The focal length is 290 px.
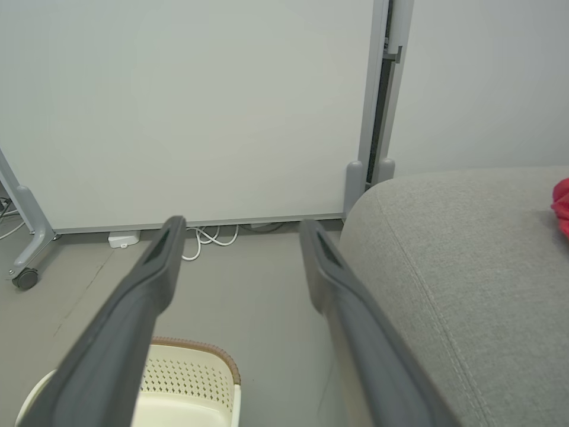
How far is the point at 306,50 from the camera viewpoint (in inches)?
24.45

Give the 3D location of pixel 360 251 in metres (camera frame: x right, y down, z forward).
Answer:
(0.107, 0.055, 0.433)

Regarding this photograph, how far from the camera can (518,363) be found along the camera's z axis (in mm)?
228

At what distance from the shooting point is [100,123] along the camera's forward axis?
2.186ft

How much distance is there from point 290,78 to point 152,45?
12.15 inches

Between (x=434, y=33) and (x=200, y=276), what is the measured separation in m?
0.78

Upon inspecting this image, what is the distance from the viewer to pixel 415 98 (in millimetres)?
696

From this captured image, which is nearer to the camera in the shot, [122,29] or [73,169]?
[122,29]

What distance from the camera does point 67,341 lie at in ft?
1.97

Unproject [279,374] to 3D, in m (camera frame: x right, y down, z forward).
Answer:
(-0.011, 0.314, 0.567)

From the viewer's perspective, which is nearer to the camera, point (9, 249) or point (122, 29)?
point (122, 29)

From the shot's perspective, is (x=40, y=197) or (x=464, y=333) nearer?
(x=464, y=333)

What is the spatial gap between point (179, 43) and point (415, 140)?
0.60m

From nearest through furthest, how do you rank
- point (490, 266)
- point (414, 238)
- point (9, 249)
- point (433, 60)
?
point (490, 266) → point (414, 238) → point (433, 60) → point (9, 249)

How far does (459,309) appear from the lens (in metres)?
0.28

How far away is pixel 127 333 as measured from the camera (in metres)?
0.06

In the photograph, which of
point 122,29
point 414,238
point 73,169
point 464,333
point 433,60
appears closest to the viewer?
point 464,333

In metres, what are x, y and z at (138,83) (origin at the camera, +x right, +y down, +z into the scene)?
(-0.334, -0.299, 0.624)

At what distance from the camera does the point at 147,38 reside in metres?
0.58

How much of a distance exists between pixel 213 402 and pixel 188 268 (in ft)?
1.27

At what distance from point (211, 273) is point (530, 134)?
0.87m

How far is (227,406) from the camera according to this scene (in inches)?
18.24

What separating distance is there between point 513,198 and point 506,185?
0.04 m
